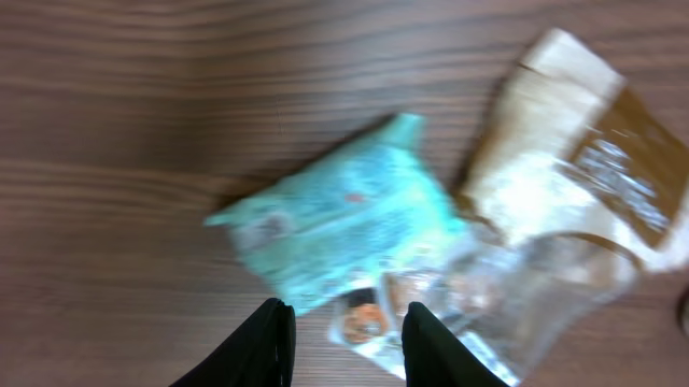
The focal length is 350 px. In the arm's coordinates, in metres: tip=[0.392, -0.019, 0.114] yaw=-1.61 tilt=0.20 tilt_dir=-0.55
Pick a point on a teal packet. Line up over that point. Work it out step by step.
Teal packet: pixel (355, 219)
Going straight down, the gripper lands at: (326, 206)
Gap right in the image ≈ 0.015 m
Gap up in the image ≈ -0.007 m
Image right, in the arm's axes = (cos(yaw), sin(yaw)) = (cos(-1.61), sin(-1.61)) = (-0.039, -0.999)
Image up, in the arm's axes = (-sin(yaw), cos(yaw)) = (0.999, -0.039)
Move = gap right × image right + gap up × image up = 0.015 × (-0.039, -0.999) + (-0.007) × (0.999, -0.039) = (-0.008, -0.015) m
Goal = tip + move = (0.392, -0.019) + (-0.008, -0.015) = (0.384, -0.034) m
Length of the move = √((-0.008)² + (-0.015)²) = 0.017 m
Lined up before the move (within 0.02 m)? 0.017 < 0.02, so yes
